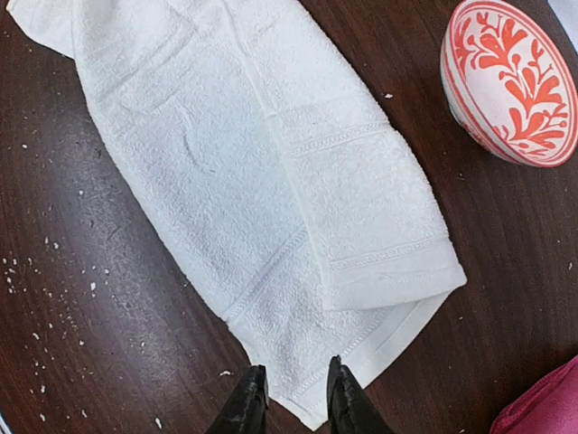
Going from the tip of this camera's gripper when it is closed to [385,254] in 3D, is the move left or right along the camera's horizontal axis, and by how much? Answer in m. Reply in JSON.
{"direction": "right", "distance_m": 0.052}

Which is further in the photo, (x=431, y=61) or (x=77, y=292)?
(x=431, y=61)

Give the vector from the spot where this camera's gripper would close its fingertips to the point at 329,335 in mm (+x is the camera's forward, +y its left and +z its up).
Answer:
(82, -20, -18)

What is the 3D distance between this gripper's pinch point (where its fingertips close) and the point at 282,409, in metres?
0.11

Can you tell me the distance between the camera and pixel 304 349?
173mm

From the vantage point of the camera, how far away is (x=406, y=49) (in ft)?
0.62

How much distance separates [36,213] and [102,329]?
0.09 meters

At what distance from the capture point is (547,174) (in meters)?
0.20

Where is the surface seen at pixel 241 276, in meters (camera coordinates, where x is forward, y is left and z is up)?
(0.171, 0.030, -0.035)

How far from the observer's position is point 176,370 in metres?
0.17

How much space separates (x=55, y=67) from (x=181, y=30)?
109 mm

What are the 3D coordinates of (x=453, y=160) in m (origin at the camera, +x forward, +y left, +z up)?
(0.187, -0.109, 0.037)

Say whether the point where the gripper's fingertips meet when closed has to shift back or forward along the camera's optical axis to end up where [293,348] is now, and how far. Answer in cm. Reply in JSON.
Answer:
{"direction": "forward", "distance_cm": 8.0}

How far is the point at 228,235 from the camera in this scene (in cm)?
17.2

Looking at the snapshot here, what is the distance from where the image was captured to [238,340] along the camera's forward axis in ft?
0.56

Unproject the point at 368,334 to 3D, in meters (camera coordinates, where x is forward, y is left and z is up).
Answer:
(0.176, -0.047, -0.073)

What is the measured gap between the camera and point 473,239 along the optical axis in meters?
0.19

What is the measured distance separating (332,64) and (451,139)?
0.10m

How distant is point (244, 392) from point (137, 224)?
134 millimetres

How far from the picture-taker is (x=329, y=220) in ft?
0.58

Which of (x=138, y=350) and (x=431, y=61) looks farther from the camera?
(x=431, y=61)

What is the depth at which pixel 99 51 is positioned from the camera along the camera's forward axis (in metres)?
0.17

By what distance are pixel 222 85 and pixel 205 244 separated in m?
0.10

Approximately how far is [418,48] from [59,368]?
0.35m
